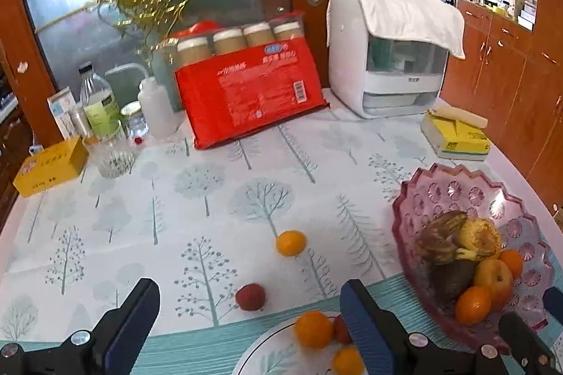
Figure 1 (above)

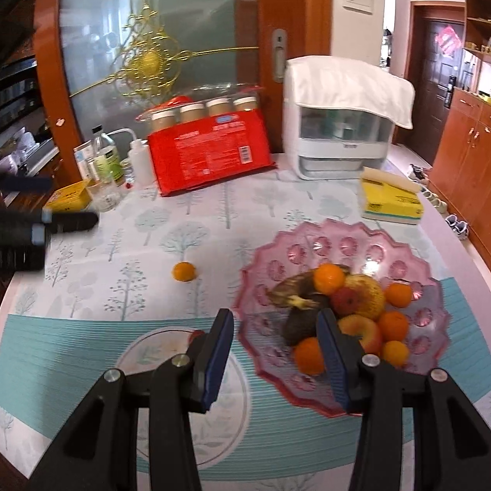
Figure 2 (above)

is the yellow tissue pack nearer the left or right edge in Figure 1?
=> right
